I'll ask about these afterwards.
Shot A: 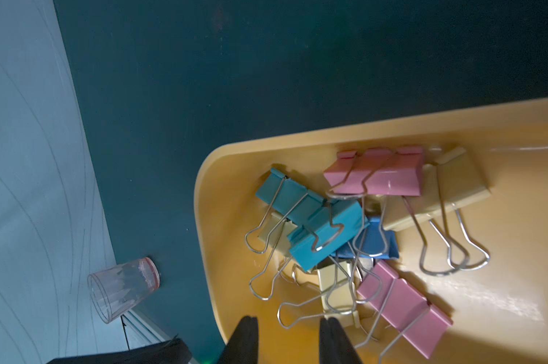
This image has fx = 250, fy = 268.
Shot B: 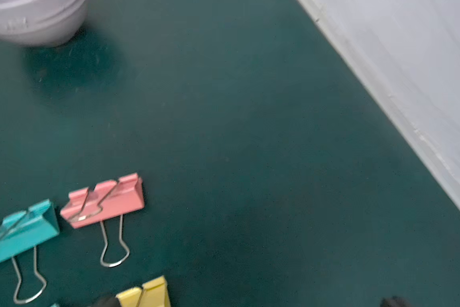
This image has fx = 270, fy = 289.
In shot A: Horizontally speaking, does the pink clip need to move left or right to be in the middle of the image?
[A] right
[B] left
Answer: B
